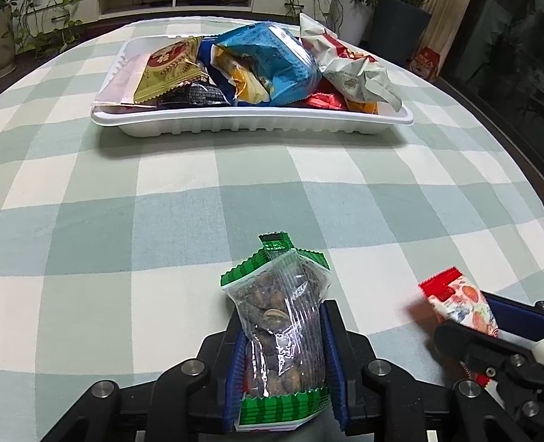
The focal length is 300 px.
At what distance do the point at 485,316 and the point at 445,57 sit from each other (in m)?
2.85

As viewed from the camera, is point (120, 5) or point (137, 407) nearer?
point (137, 407)

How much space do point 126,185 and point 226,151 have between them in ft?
0.27

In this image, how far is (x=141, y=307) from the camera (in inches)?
5.77

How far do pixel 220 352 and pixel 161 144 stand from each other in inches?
7.66

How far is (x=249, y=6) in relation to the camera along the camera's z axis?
1.76m

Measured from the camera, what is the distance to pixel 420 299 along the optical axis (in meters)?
0.18

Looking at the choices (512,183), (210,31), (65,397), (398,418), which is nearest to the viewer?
(398,418)

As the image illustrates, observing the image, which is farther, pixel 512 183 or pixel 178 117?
pixel 512 183

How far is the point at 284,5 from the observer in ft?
5.77

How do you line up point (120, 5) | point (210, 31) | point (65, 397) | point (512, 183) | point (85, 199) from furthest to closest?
point (120, 5) → point (210, 31) → point (512, 183) → point (85, 199) → point (65, 397)

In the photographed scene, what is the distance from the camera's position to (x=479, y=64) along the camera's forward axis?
2.15 meters

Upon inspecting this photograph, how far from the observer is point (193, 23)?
1.468 ft

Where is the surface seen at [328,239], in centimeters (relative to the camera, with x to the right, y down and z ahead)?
(3.8, 1.2, 19.7)

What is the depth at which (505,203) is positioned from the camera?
0.28 meters

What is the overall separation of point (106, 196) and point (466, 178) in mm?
350

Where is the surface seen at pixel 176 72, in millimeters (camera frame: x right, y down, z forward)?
(-77, -119, 212)

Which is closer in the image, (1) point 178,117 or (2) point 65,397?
(2) point 65,397

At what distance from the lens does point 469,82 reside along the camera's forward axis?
2.30 meters

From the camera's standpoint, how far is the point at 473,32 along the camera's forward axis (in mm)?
1975

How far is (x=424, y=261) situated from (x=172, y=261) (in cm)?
17.2

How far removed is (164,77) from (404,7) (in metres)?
2.39

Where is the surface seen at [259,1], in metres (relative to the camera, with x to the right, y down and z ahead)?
(-0.107, -1.542, 1.711)
